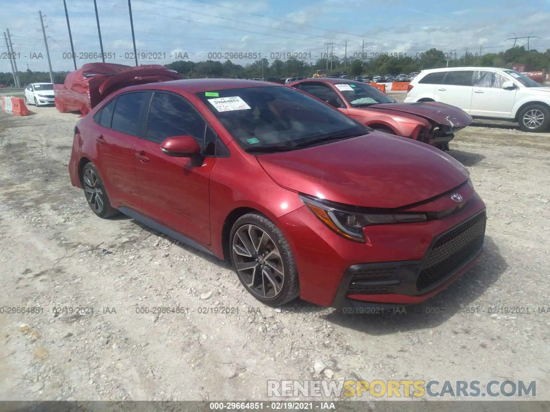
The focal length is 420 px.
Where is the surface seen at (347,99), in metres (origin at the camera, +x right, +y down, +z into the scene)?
(1.34, -1.98, 7.77)

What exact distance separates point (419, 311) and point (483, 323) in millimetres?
429

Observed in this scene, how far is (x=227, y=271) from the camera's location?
3.82 m

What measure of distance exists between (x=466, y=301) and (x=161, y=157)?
2795mm

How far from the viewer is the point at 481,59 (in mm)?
59188

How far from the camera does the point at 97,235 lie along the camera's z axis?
477 centimetres

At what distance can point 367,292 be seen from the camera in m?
2.71

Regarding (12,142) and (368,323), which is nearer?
(368,323)

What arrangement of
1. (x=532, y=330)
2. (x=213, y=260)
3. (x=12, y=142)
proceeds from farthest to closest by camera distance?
(x=12, y=142) → (x=213, y=260) → (x=532, y=330)

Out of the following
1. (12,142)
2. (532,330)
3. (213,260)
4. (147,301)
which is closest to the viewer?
(532,330)

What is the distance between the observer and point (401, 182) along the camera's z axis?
286 cm

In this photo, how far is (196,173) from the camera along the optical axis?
3.46 metres

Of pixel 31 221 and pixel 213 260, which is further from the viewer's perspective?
pixel 31 221

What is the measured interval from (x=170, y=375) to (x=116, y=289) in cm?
130

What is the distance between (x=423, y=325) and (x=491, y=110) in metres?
10.3

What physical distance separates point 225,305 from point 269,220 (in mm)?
851

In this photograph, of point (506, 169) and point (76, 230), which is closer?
point (76, 230)

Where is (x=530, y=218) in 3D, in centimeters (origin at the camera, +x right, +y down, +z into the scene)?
(289, 14, 474)

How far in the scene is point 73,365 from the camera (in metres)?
2.72

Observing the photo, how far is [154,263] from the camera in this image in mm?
4031

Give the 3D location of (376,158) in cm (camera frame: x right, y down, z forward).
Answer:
(77, -36, 318)

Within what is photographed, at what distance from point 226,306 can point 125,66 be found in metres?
14.0

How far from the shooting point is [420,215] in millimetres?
2727
